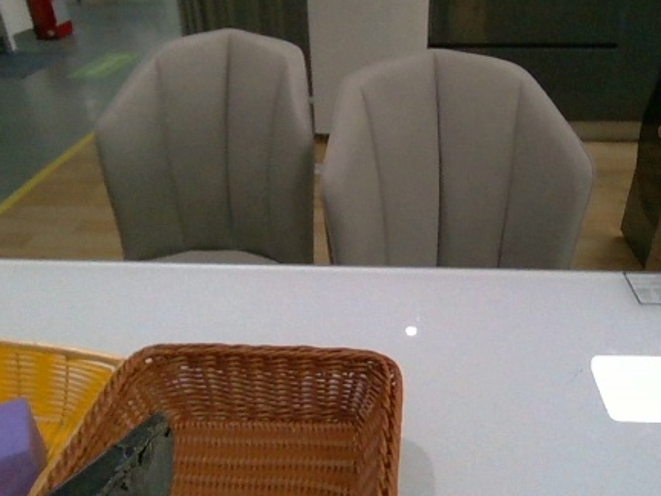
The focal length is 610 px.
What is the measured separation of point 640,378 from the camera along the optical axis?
618 millimetres

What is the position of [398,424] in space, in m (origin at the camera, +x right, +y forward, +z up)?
(0.052, 0.458, -0.136)

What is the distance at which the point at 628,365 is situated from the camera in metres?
0.637

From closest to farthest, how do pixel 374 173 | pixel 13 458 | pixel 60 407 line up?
pixel 13 458, pixel 60 407, pixel 374 173

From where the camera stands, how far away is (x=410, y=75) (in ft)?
3.246

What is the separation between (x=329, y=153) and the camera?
954 mm

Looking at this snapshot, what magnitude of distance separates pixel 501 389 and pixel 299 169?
61.1 cm

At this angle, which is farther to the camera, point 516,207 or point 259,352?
point 516,207

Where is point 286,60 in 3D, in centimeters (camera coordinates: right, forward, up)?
(-7.3, 108.6, 32.1)

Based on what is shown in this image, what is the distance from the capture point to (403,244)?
1.027 metres

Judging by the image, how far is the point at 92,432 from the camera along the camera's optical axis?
0.472 m

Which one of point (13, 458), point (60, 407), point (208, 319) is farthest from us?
point (208, 319)

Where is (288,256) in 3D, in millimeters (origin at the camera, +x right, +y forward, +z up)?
(-78, 1168, -17)

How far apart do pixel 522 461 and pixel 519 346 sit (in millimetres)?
182

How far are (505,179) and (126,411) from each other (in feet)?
2.322

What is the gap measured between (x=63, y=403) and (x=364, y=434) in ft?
0.914

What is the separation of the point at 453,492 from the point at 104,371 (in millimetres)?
326

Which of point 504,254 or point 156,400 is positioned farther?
point 504,254

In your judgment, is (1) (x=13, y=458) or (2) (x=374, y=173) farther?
(2) (x=374, y=173)

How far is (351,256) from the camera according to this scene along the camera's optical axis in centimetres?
96.8

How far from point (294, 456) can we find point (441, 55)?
0.716 meters

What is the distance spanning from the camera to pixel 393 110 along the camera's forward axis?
0.990 m

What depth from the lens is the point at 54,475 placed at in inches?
16.99
